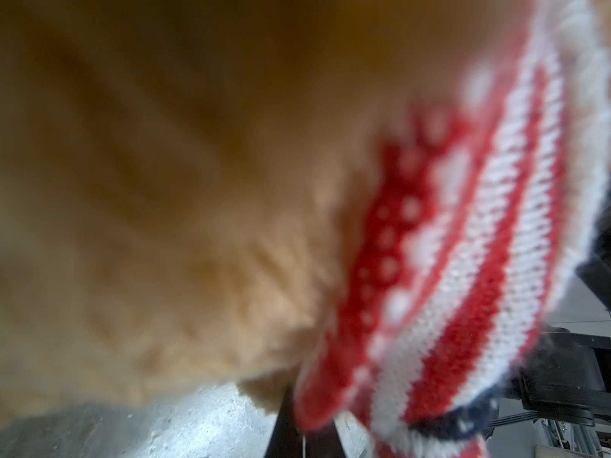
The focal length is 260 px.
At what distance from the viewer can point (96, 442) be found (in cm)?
11.3

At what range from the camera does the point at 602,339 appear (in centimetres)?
26.2

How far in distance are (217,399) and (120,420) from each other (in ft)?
0.164

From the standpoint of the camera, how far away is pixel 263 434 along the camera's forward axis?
0.538 ft

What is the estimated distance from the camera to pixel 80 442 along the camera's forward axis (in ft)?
0.362

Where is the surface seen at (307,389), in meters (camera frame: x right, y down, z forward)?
(0.001, 0.042, 0.070)

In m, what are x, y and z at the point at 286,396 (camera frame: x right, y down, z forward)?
(-0.006, 0.051, 0.080)

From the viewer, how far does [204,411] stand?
0.146 m

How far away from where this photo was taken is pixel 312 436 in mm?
63

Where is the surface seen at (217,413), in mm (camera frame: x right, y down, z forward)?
(-54, 105, 150)

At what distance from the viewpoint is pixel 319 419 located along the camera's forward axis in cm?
6.6

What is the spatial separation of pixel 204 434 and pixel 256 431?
35 millimetres

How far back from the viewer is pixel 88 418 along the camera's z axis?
0.114 m

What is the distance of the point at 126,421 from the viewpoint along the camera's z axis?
12.2 centimetres
